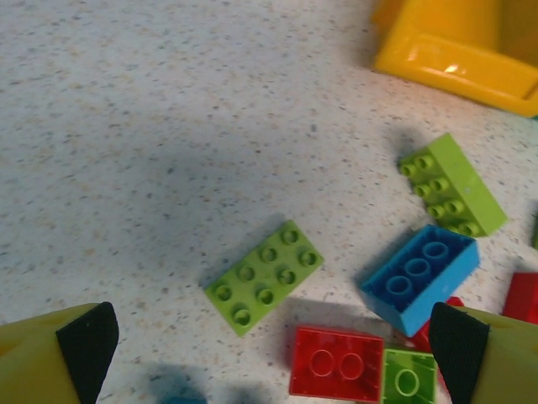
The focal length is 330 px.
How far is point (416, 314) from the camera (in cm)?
16.8
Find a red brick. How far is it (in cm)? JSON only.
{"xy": [335, 363], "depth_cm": 16.7}
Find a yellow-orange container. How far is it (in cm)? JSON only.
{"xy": [459, 50], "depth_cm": 19.3}
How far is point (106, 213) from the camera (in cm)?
18.0
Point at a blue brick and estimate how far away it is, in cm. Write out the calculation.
Position in the image: (421, 277)
Opposite edges: (380, 317), (457, 233)
Size in the image = √((457 - 380)² + (317 - 233)²) = 114 px
True size ≈ 6.6 cm
Distance = focal length · true size / size in the image = 330 · 6.6 / 114 = 19.1 cm
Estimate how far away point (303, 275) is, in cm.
18.3
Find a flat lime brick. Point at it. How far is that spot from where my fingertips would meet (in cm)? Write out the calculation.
Where the fingertips would meet: at (273, 321), depth ≈ 9.3 cm
Flat lime brick: at (265, 275), depth ≈ 18.0 cm
Ahead = object depth - fingertip depth = 18.0 - 9.3 = 8.7 cm
Right of the fingertips ≈ -0.3 cm
Down from the fingertips ≈ 0.6 cm
Straight-line distance = √(ahead² + right² + down²) = √(8.7² + (-0.3)² + 0.6²) = 8.7 cm
